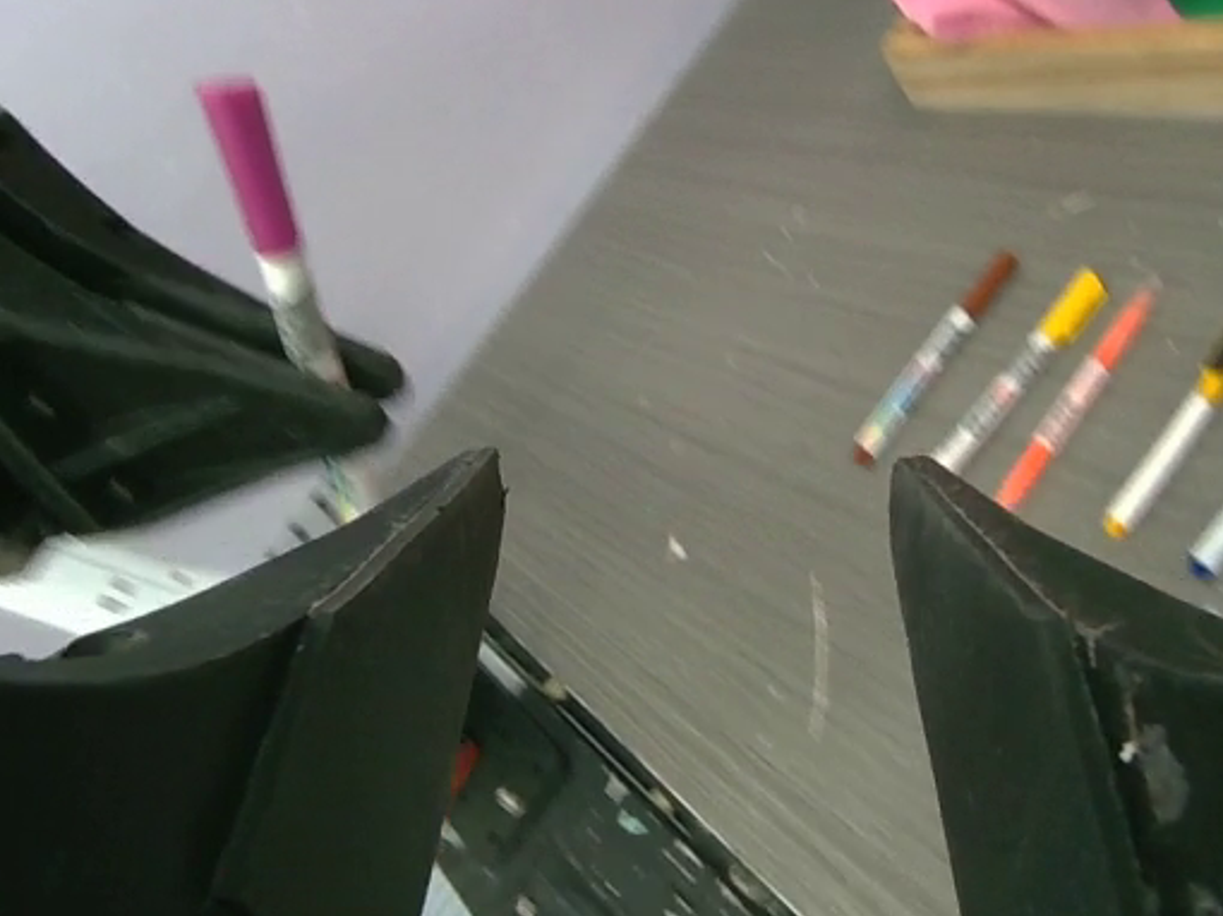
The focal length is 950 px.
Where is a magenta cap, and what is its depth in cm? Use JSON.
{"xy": [231, 99], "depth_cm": 20.1}
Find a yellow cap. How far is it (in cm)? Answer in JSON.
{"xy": [1085, 296], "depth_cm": 47.0}
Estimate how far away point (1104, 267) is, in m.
0.483
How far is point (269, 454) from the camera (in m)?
0.241
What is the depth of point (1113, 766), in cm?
7.2
